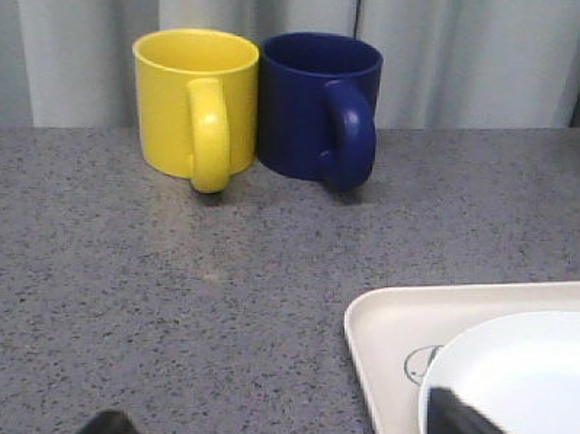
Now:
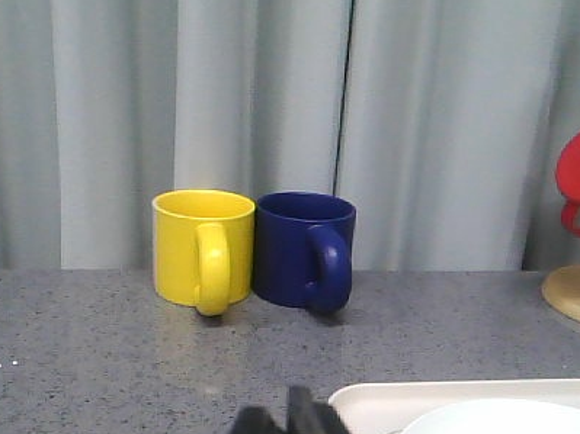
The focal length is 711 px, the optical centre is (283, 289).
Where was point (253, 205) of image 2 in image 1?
[257, 52]
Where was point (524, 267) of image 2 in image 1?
[573, 123]
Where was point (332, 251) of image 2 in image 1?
[352, 115]
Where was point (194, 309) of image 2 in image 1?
[188, 183]
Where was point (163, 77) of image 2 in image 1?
out of view
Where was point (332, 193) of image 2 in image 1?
[353, 33]
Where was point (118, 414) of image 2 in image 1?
[100, 324]
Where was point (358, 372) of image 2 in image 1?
[380, 266]
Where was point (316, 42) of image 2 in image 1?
out of view
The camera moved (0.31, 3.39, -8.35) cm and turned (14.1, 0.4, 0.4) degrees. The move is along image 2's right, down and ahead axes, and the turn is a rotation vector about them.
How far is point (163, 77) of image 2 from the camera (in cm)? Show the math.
Match in image 1: out of view, so can't triangulate
Depth by eye ≈ 64.7 cm
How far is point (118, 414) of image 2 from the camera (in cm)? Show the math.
Match in image 1: (100, 324)
Lens distortion: small
Without the rotation = (100, 324) rotated by (-14.1, -0.4, -0.4) degrees = (87, 507)
Shift in y = 507 - 414 = 93 px
Pixels from centre = 507 - 289 = 218 px
Depth = (focal length × move down - pixels from centre × move ahead) / shift = (711 × 3.39 - 218 × (-8.35)) / 93 = (2410.29 - (-1820.3)) / 93 = 4230.59 / 93 = 45.5 cm
